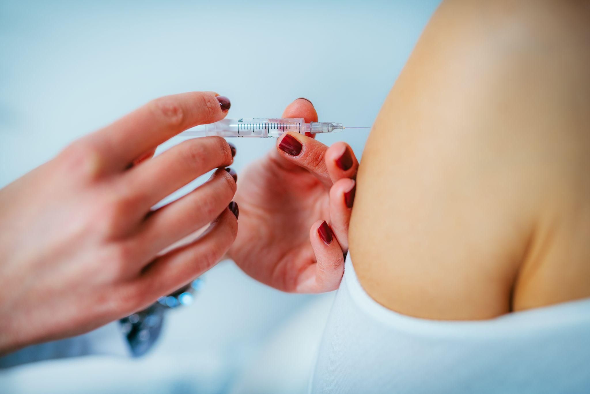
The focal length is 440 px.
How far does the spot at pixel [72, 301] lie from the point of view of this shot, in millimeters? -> approx. 180 mm
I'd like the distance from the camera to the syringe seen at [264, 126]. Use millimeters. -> approx. 242 mm
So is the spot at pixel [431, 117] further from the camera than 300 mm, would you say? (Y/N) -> N
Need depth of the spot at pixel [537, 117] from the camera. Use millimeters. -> approx. 147 mm
